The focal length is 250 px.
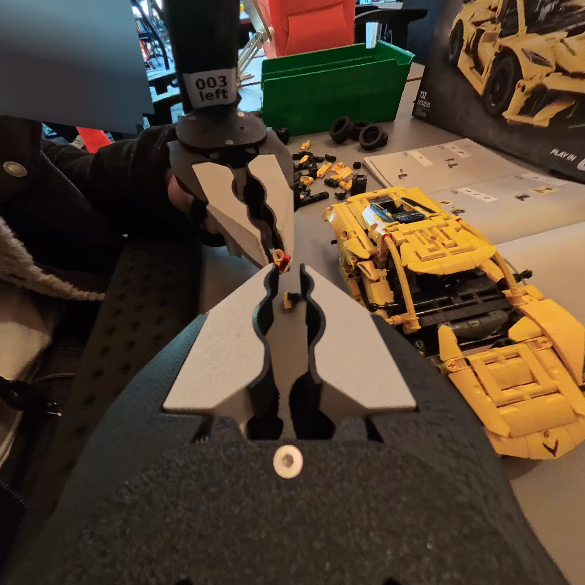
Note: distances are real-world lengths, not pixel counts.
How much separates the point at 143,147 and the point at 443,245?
12.14 inches

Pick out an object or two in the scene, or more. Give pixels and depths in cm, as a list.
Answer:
- green bin [332, 85]: 46.6 cm
- instruction booklet [459, 171]: 37.2 cm
- yellow connector [278, 254]: 15.8 cm
- table [323, 238]: 31.7 cm

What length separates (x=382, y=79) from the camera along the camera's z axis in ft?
1.528

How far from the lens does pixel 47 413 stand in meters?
0.229

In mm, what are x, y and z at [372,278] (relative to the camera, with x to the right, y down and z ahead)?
(69, -12, 210)

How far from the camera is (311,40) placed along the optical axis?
32.39 inches

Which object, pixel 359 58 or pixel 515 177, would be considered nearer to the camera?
pixel 515 177

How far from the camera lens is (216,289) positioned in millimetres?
278

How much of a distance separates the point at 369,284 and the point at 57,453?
0.262m

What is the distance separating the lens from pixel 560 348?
156 millimetres

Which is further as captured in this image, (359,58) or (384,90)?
(359,58)

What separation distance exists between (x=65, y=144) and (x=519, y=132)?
0.633 metres

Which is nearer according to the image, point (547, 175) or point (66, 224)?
point (66, 224)

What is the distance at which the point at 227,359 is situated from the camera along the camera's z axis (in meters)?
0.077

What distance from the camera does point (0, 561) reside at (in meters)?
0.148

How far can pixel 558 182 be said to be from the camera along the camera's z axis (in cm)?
31.2

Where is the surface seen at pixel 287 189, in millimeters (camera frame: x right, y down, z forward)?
(-4, -76, 181)

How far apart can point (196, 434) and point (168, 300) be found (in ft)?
0.719
